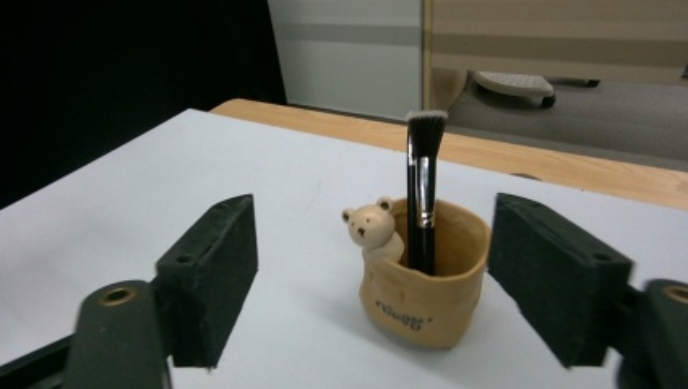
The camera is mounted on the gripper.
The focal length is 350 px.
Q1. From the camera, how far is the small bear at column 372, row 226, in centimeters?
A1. roughly 19.7 cm

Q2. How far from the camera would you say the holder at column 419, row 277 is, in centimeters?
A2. roughly 19.5 cm

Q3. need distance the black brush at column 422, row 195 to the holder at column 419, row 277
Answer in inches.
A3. roughly 2.1 in

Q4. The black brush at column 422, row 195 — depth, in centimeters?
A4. roughly 22.1 cm

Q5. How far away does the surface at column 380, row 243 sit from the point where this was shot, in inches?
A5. roughly 8.0 in

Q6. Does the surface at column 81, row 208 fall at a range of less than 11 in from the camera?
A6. no

